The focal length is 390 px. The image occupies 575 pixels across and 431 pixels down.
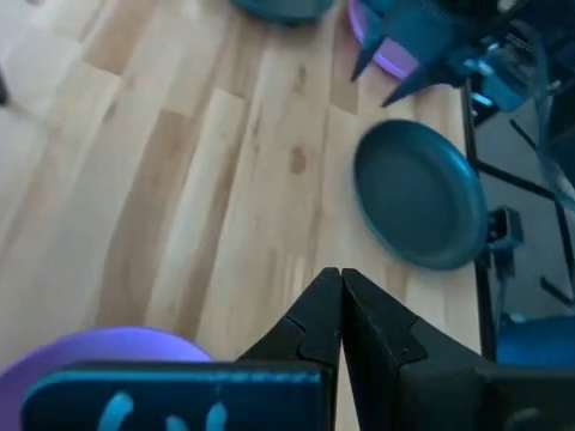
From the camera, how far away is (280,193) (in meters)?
0.413

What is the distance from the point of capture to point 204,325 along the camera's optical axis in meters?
0.335

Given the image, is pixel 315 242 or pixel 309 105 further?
pixel 309 105

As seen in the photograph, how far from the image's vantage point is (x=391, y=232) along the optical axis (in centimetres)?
44.1

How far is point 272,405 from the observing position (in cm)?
3.5

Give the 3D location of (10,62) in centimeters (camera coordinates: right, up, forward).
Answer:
(-24.8, 13.7, 35.9)

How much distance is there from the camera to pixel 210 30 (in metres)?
0.462

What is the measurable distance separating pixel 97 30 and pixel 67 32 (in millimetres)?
28

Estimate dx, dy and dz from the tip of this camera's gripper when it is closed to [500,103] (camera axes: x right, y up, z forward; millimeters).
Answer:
(141, 103, 168)

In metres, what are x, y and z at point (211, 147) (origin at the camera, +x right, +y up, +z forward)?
(-0.077, 0.069, 0.403)

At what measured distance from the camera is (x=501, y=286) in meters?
0.463

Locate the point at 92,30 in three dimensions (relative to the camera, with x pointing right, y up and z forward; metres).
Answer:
(-0.197, 0.188, 0.404)

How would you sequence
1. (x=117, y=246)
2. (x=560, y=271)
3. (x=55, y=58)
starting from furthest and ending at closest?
1. (x=560, y=271)
2. (x=55, y=58)
3. (x=117, y=246)

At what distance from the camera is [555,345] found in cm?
65.3

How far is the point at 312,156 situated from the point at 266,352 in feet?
1.304

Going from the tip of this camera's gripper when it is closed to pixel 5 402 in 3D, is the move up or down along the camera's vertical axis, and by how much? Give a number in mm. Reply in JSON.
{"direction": "down", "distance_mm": 100}

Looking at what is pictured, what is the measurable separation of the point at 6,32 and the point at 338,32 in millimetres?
387

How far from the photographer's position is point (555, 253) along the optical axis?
1.985 m

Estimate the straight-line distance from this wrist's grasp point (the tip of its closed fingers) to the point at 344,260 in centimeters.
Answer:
30.7

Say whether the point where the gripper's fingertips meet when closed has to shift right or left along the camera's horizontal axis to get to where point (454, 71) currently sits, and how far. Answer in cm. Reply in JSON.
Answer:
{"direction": "right", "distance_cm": 10.6}

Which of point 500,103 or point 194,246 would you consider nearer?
point 500,103

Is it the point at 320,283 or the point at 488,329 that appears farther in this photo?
the point at 488,329

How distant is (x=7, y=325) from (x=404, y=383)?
321 millimetres

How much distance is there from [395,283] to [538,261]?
6.211 ft

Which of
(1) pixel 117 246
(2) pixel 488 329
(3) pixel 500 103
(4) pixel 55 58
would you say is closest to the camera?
(3) pixel 500 103

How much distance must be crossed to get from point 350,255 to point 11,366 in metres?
0.298

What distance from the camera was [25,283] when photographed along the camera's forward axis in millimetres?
300
